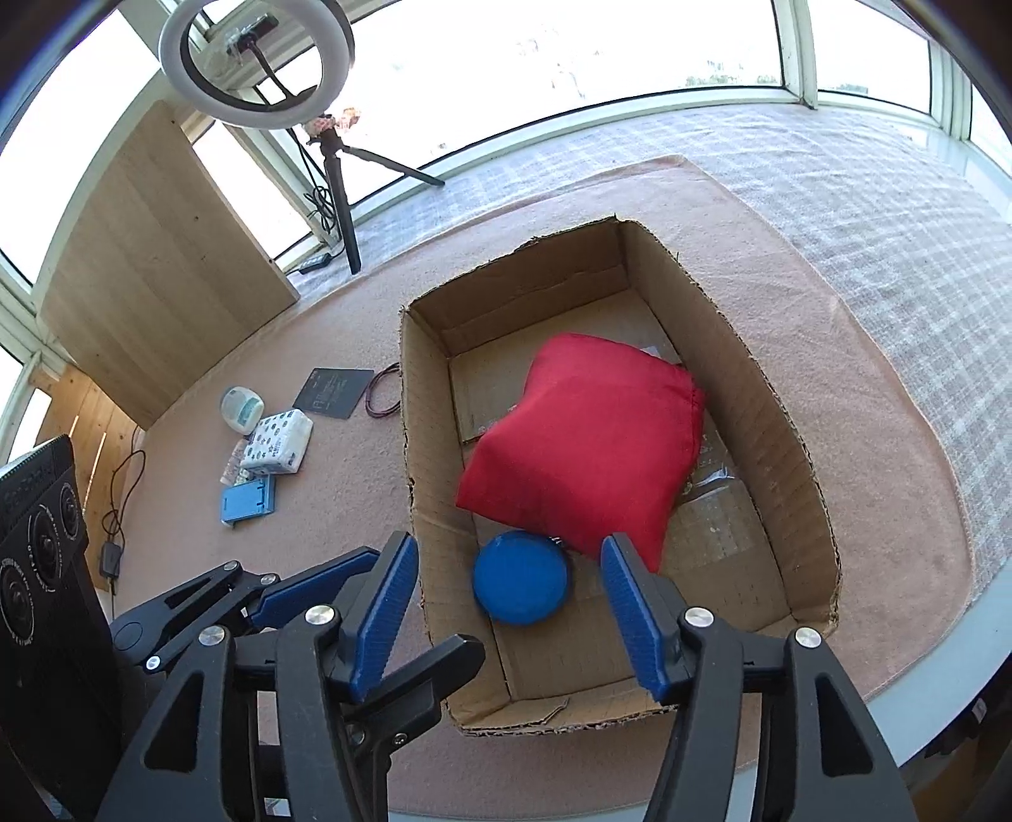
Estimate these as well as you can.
To help someone find the blue disc at <521, 584>, should I tell them to look right of the pink-covered worktop at <355, 506> in the image?
A. yes
B. no
A
With pixel x growing to the right, is the x of the pink-covered worktop at <355, 506> minus the x of the blue disc at <521, 584> positive or negative?
A. negative
B. positive
A
